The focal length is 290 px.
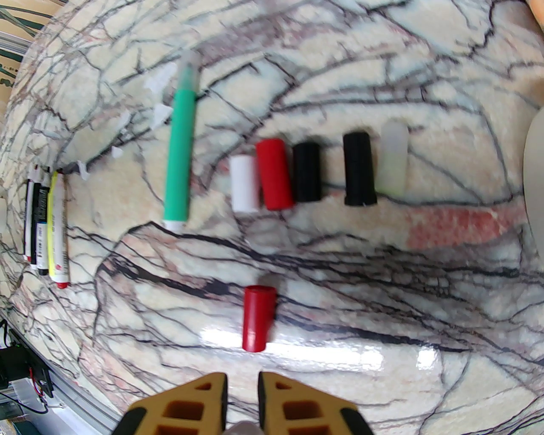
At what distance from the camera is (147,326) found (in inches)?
8.08

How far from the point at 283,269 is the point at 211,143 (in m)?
0.09

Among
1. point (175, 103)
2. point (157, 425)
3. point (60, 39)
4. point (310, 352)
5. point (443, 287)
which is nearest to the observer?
point (157, 425)

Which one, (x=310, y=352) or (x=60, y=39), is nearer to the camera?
(x=310, y=352)

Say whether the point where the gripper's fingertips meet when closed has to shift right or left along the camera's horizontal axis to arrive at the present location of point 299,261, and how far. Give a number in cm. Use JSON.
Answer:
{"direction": "right", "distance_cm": 2.8}

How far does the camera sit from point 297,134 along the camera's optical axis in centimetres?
15.8

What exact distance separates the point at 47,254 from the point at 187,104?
24.7cm

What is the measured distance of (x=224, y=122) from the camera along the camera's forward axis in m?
0.18

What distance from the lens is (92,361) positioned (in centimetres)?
24.5

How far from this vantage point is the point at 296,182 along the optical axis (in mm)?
146

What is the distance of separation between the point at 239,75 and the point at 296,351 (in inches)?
7.07

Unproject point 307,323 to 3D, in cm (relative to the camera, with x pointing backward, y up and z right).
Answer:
(-15.2, -5.8, 3.5)

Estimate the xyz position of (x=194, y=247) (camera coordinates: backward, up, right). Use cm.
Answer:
(-18.7, -1.8, -3.4)

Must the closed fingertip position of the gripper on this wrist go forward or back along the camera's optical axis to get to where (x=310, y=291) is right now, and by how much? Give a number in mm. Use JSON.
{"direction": "forward", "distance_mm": 63}

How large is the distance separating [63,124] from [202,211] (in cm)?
24.6

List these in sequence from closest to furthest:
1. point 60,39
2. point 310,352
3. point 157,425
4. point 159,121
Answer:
point 157,425, point 310,352, point 159,121, point 60,39

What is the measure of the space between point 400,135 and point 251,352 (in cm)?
15.3

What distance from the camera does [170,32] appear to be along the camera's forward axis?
209 mm

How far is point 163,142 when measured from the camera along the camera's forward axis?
7.95 inches

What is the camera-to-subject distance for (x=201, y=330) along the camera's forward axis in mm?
183

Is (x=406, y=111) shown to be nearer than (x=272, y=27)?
Yes

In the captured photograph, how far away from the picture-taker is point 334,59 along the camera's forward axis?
148 millimetres

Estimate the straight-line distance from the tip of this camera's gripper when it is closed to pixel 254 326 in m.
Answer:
0.06

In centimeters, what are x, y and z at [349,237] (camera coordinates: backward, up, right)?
(-14.4, -0.9, 5.5)

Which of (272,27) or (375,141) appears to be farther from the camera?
(272,27)

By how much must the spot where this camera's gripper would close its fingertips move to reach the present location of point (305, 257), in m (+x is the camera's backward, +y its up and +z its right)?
(-0.065, 0.028, 0.031)

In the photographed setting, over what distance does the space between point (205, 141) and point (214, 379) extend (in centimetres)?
14.9
